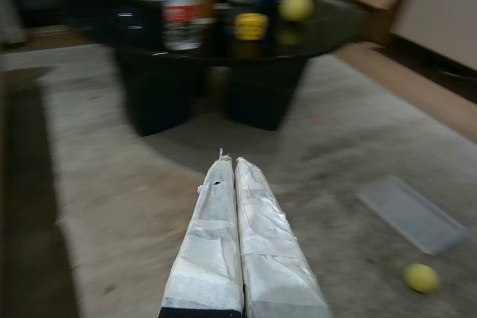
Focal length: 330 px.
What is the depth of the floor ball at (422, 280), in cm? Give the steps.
Real size ~ 6.9 cm
Edges: (422, 263), (422, 292)
Size in the image = 292 - 263 = 29 px
Depth = focal length * real size / size in the image = 330 * 6.9 / 29 = 78.5 cm
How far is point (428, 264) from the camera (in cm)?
87.3
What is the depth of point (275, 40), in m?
0.83
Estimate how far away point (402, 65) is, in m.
1.78
